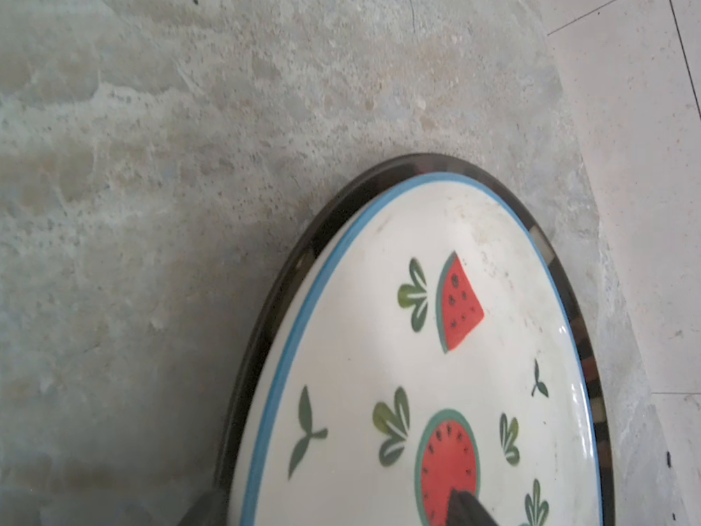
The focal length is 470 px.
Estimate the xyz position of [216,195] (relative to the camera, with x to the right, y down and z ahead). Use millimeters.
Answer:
(-40, -19, 137)

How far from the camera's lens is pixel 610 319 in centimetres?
33.6

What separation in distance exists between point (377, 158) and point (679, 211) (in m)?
0.326

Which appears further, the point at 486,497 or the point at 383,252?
the point at 486,497

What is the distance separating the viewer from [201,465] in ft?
0.405

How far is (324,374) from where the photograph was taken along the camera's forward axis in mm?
141

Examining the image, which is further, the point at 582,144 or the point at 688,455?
the point at 688,455

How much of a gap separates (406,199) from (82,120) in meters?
0.102

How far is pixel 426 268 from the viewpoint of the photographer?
0.574ft

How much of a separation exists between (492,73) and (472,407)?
0.182 metres

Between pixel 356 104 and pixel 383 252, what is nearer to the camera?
pixel 383 252

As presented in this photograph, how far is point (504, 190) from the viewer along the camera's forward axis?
20.1cm

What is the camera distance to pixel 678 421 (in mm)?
435

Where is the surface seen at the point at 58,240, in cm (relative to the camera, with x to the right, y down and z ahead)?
(-6.8, -0.5, 10.8)

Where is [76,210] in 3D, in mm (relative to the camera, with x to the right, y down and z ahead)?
(-66, -12, 111)

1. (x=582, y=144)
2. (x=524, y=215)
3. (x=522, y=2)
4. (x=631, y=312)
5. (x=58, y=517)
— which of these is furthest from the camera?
(x=631, y=312)

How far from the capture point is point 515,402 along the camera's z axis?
20.5cm

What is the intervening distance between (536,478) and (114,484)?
0.171 meters

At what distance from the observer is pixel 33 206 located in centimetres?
10.5

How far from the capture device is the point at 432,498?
0.546 ft

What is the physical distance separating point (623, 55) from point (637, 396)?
246mm

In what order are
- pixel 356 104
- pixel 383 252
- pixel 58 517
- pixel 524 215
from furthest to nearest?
1. pixel 524 215
2. pixel 356 104
3. pixel 383 252
4. pixel 58 517

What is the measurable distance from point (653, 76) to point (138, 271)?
406 millimetres
